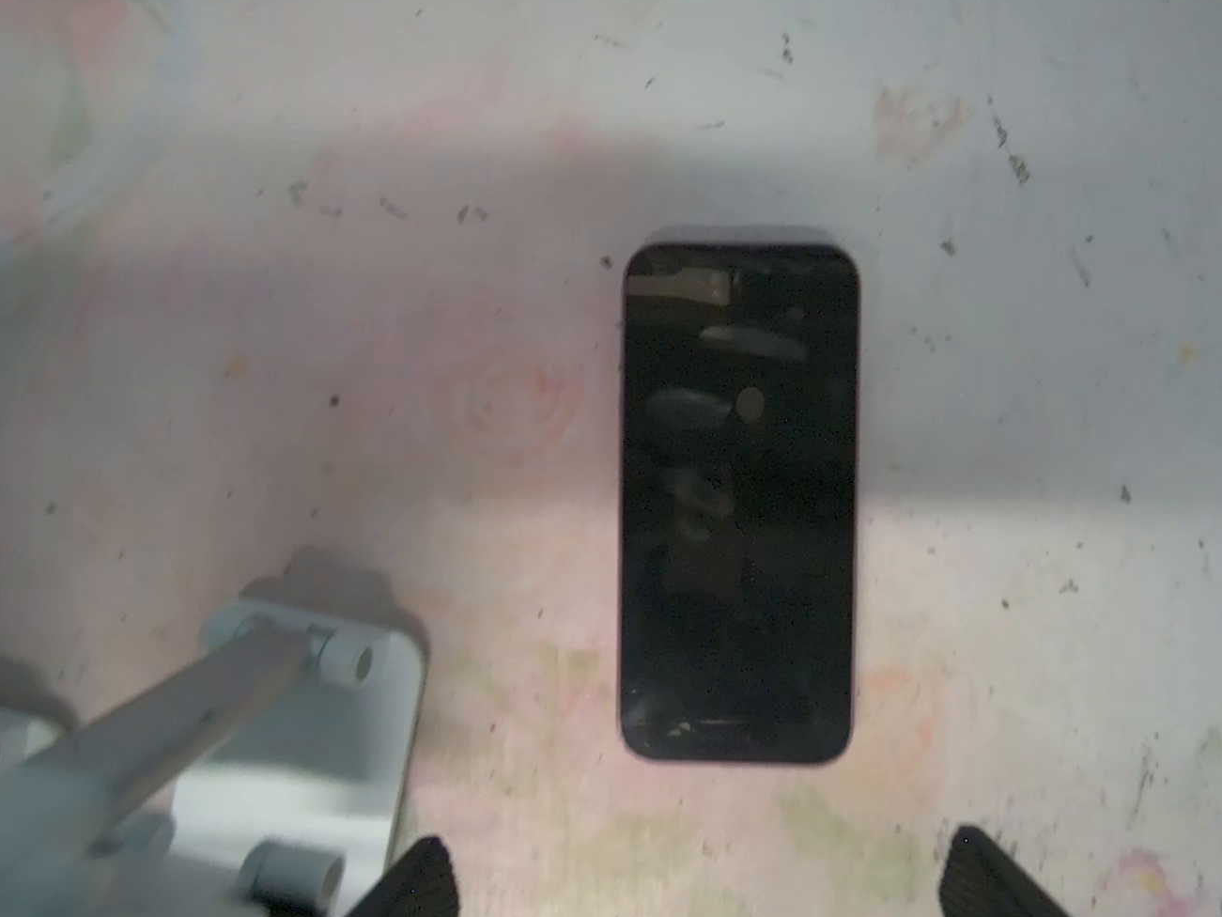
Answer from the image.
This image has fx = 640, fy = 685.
Q1. I need the width of the phone located at 738,498. (in centimetres) Roughly is fine. Spell it out.
A1. seven centimetres

